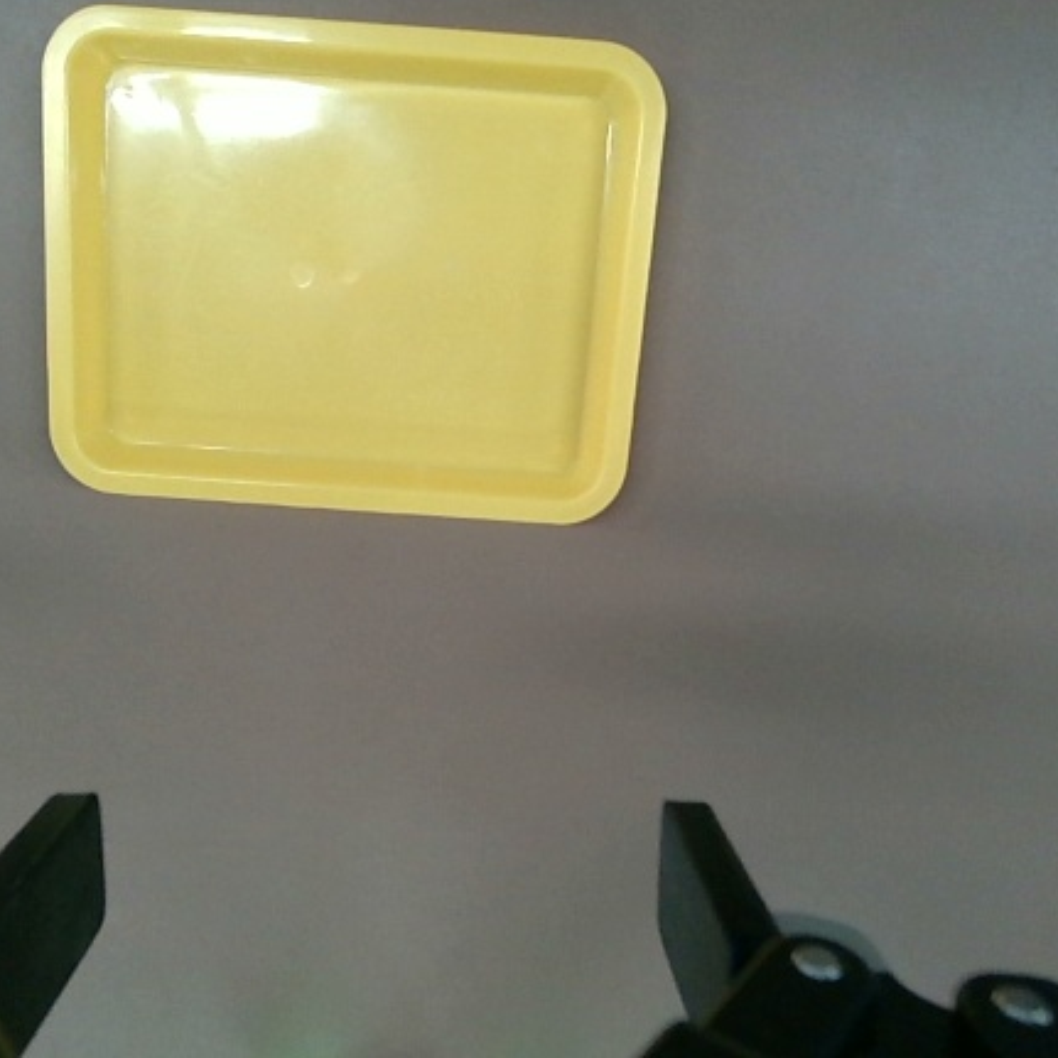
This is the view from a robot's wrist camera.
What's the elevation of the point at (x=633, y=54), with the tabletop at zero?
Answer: 2.6cm.
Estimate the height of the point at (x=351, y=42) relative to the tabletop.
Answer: 2.8cm.
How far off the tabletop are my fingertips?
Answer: 41.7cm.
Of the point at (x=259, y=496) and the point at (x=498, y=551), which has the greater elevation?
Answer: The point at (x=259, y=496).
